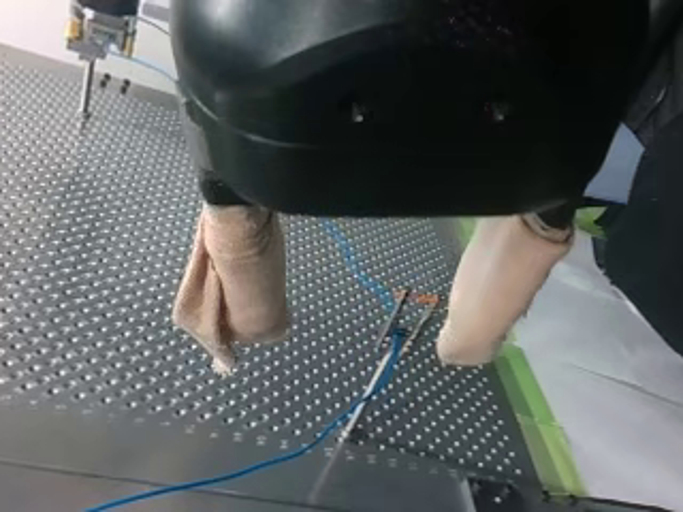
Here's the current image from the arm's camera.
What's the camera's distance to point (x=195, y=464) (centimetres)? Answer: Roughly 49.9cm
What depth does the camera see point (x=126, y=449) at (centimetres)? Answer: Roughly 48.8cm
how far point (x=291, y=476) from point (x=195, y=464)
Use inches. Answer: Roughly 3.1in
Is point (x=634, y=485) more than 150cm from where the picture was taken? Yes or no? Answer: No
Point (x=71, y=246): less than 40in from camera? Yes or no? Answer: Yes
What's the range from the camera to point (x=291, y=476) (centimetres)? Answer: Roughly 52.0cm
